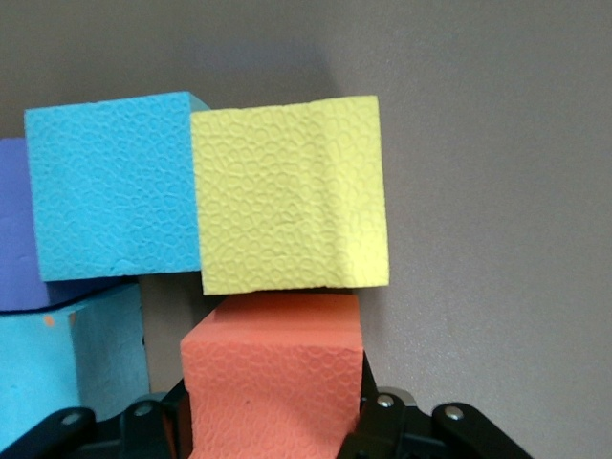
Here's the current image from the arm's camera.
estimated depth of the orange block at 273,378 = 115mm
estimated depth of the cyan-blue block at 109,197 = 120mm
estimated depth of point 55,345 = 128mm
